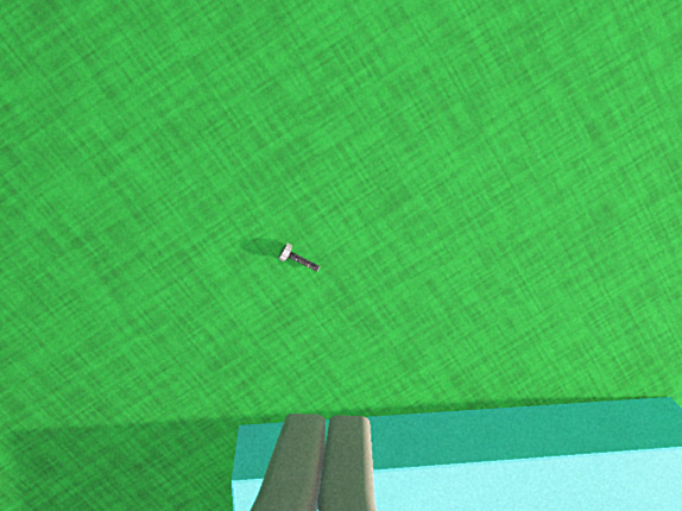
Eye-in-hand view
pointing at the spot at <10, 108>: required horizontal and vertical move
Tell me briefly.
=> About 0.120 m to the left and 0.057 m up.
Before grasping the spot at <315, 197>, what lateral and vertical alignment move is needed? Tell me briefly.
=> Jog 0.015 m to the left and 0.020 m up.
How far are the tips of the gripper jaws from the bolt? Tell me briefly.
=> I estimate 0.108 m.
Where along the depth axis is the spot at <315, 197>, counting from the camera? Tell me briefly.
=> Approximately 0.252 m.
